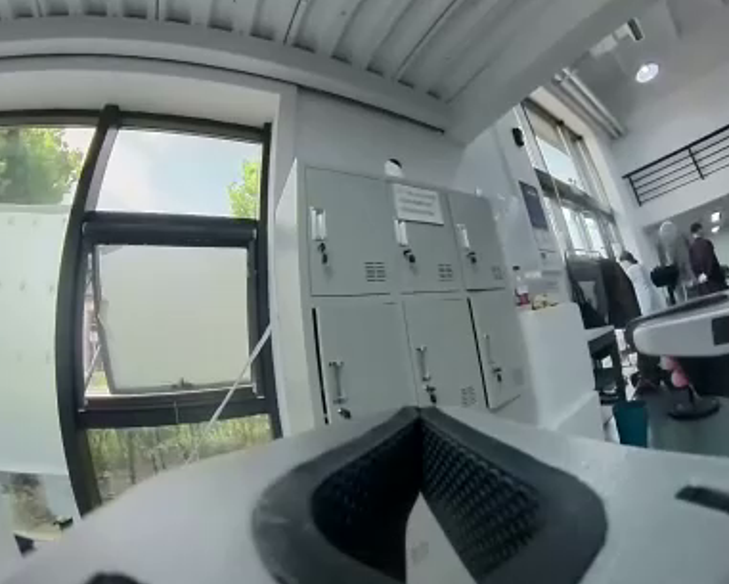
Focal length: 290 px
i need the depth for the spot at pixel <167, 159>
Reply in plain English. The estimated depth of the spot at pixel <167, 159> from the camera is 141cm.
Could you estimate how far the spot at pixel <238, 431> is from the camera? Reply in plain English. The distance from the camera to the spot at pixel <238, 431> is 130cm.
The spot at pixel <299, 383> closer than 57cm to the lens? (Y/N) N
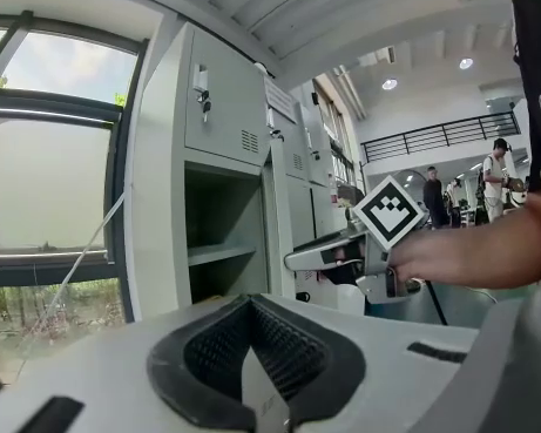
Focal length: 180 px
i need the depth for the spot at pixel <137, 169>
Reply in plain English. The estimated depth of the spot at pixel <137, 169> from the camera is 49cm.
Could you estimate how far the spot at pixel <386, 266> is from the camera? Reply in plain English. The distance from the camera to the spot at pixel <386, 266> is 21cm.
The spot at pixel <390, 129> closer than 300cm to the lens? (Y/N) N
